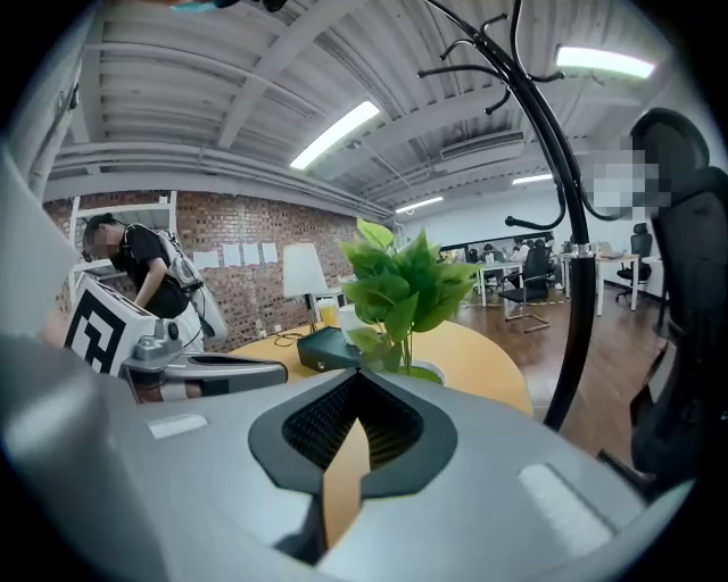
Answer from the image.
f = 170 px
Prompt: Find the depth of the plant seen at (404, 290). Answer in metres. Format: JSON
Response: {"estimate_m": 0.16}

Prompt: Estimate depth: pixel (444, 301). Answer in metres. Format: JSON
Response: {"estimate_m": 0.16}

Prompt: Quick one: depth of pixel (445, 175) (metres)? Format: JSON
Response: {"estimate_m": 2.80}

Prompt: Depth estimate for pixel (494, 299), please. Answer in metres. Format: JSON
Response: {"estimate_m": 3.06}

Prompt: Which one is more distant from the lens: pixel (270, 150) or pixel (305, 375)? Format: JSON
Response: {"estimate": "pixel (270, 150)"}

Prompt: Depth of pixel (327, 156) from the viewer (metres)? Format: JSON
Response: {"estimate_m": 2.41}

